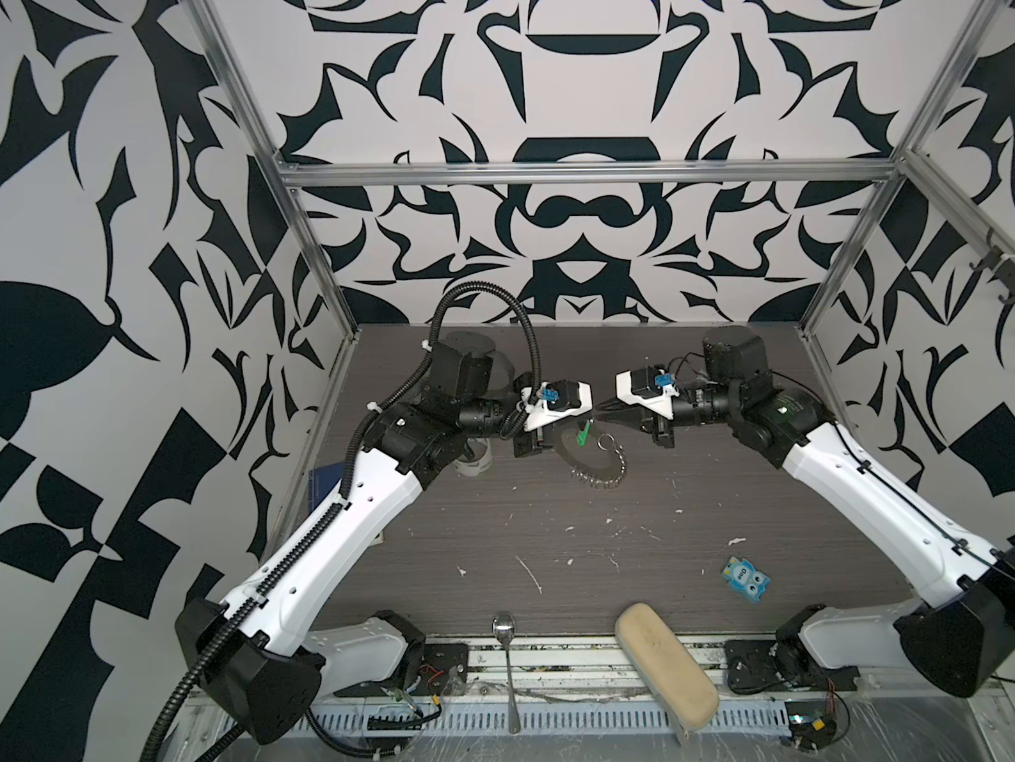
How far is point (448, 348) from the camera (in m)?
0.51
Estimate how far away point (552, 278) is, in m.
1.17
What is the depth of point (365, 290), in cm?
118.9
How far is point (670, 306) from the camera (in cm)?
124.0
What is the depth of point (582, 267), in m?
1.15
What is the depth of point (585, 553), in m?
0.88
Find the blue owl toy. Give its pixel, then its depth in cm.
(740, 574), 83.1 cm
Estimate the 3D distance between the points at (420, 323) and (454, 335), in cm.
76.1
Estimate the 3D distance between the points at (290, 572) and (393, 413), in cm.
16.8
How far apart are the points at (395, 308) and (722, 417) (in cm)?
91.0
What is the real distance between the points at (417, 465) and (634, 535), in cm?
53.9
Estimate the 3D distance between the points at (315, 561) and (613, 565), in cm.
56.5
